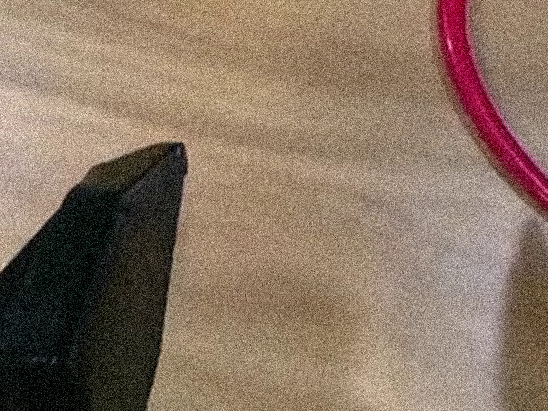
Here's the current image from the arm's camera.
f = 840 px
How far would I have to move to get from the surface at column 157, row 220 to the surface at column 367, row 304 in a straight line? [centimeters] The vector from the surface at column 157, row 220 to the surface at column 367, row 304 has a length of 6.8 centimetres.
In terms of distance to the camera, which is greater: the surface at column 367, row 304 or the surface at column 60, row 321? Seen from the camera, of the surface at column 367, row 304 and the surface at column 60, row 321 the further one is the surface at column 367, row 304.
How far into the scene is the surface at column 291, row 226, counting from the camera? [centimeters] From the viewpoint of this photo, the surface at column 291, row 226 is 17.6 centimetres away.
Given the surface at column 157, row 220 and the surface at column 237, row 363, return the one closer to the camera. Checking the surface at column 157, row 220 against the surface at column 237, row 363, the one with less depth is the surface at column 157, row 220.
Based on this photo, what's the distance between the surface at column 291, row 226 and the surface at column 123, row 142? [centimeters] Measured in 3D, the distance from the surface at column 291, row 226 to the surface at column 123, row 142 is 4.1 centimetres.
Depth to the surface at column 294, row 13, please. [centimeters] From where the picture was taken, the surface at column 294, row 13 is about 18.4 centimetres away.
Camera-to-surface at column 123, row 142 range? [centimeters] Relative to the camera, the surface at column 123, row 142 sits at a depth of 18.3 centimetres.
